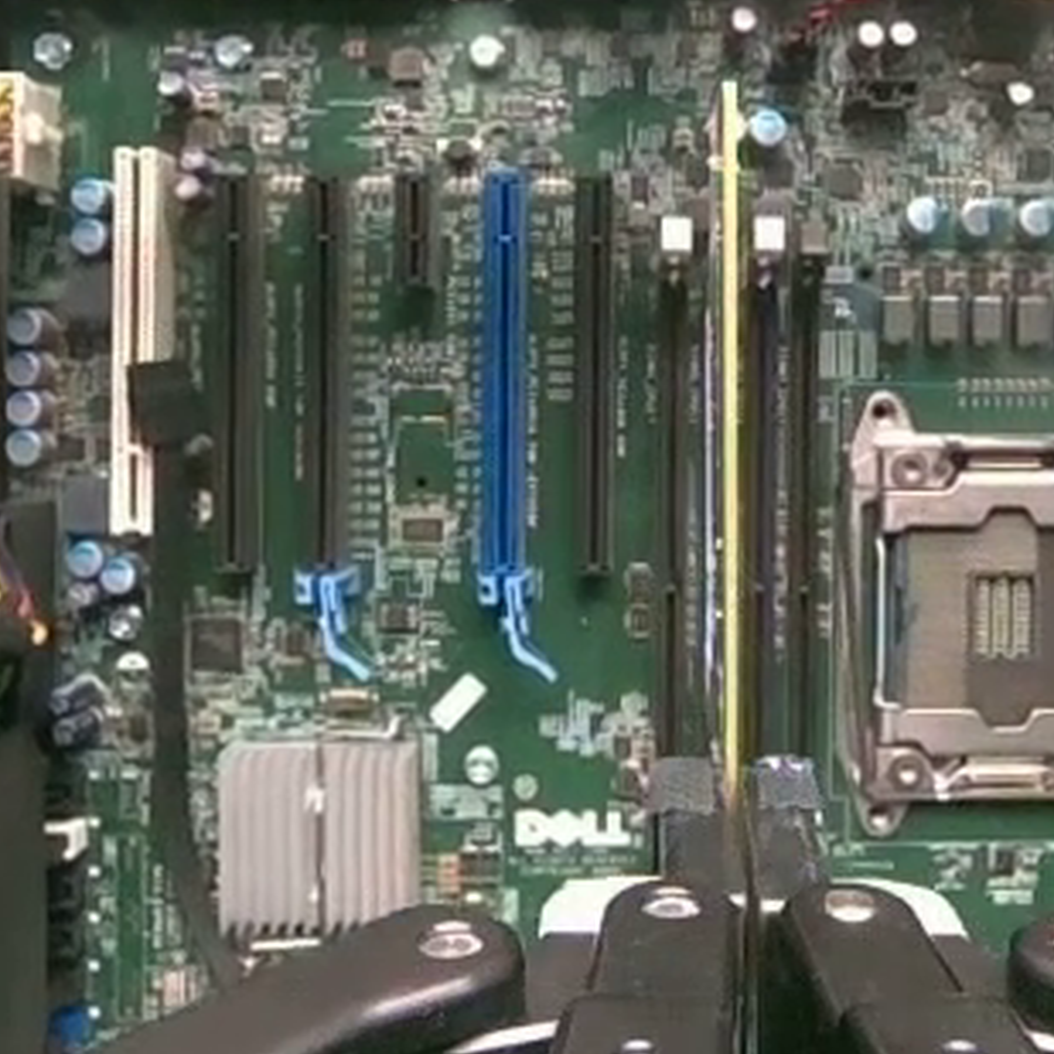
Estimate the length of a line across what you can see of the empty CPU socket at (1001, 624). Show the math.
True span ≈ 8.4 cm
Endpoints: (1001, 438), (1001, 803)
Span in the image = 803 - 438 = 365 px
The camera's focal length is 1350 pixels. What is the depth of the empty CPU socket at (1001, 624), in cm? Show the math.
Distance from the camera = focal length × true span / span in the image = 1350 × 8.4 / 365 = 31.1 cm
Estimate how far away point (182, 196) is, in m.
0.30
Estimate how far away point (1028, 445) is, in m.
0.31
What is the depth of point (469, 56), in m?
0.31
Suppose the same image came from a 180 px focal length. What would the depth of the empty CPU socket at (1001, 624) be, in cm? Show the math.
Distance from the camera = focal length × true span / span in the image = 180 × 8.4 / 365 = 4.1 cm
